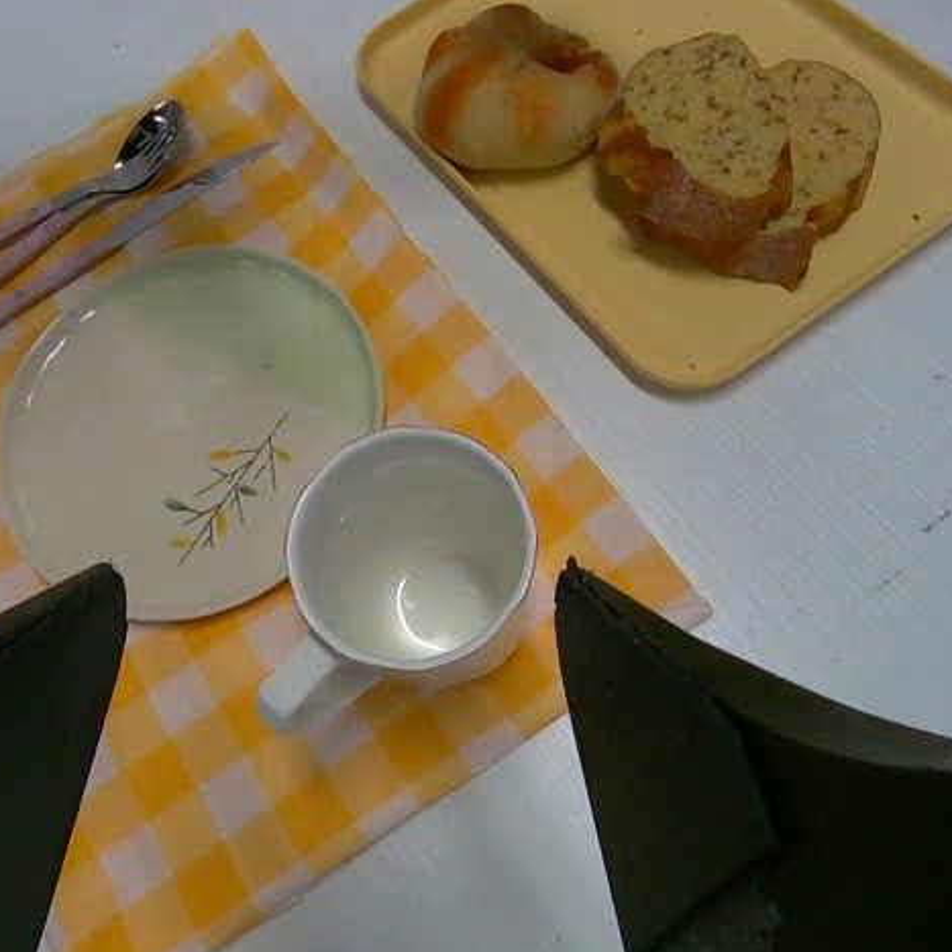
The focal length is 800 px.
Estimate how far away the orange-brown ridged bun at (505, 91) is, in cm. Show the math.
True size ≈ 10.0 cm
Opposite edges: (429, 53), (593, 135)
Apparent size = √((593 − 429)² + (135 − 53)²) = 183 px
Depth = focal length × true size ÷ apparent size = 800 × 10.0 ÷ 183 = 43.7 cm
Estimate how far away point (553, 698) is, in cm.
34.1
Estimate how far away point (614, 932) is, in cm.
30.9
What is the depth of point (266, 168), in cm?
47.3
